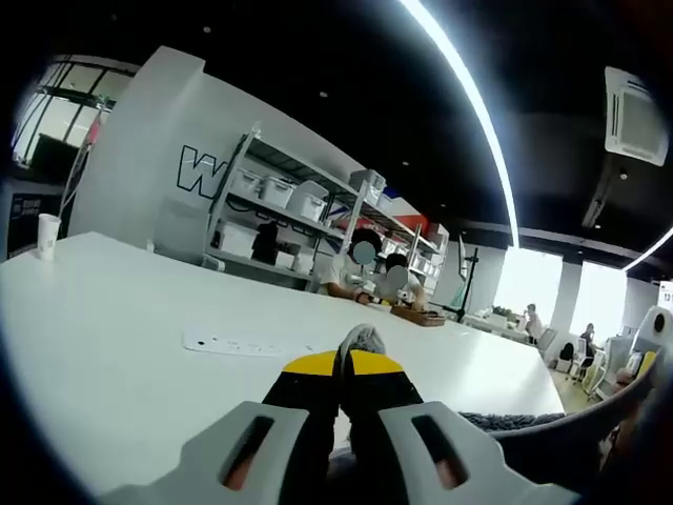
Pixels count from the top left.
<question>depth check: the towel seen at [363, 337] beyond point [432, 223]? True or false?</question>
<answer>false</answer>
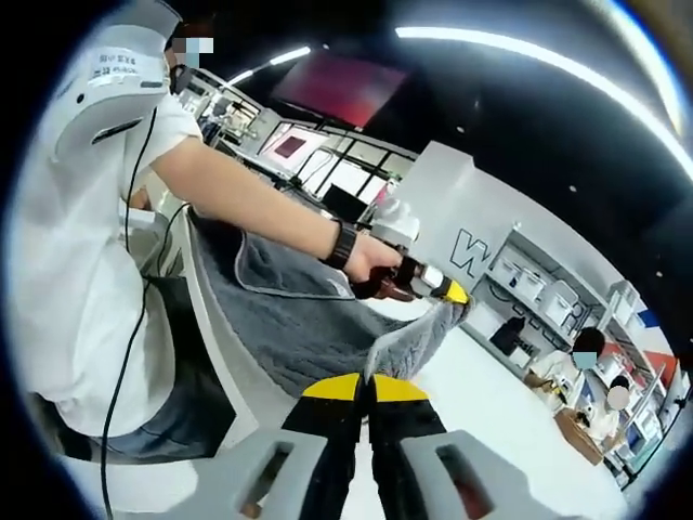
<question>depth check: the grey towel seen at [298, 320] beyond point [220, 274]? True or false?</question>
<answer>true</answer>
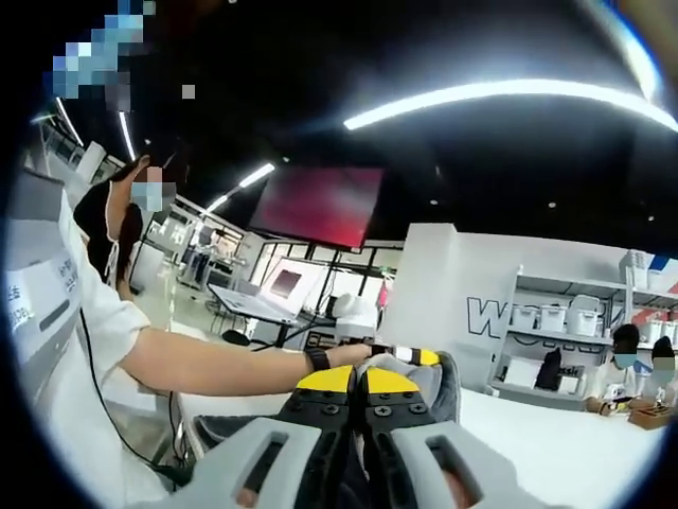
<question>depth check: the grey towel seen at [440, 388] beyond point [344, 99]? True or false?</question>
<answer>false</answer>
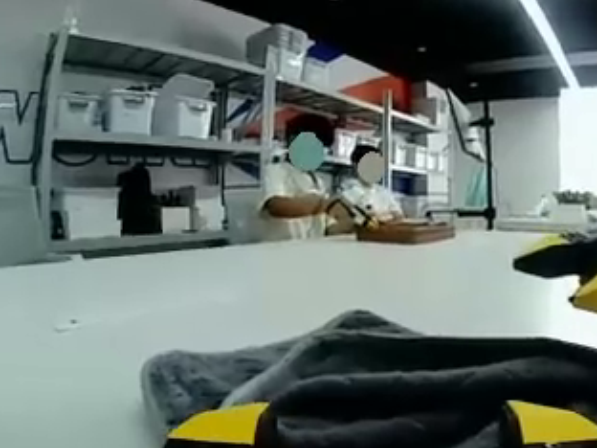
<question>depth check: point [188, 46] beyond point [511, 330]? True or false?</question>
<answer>true</answer>
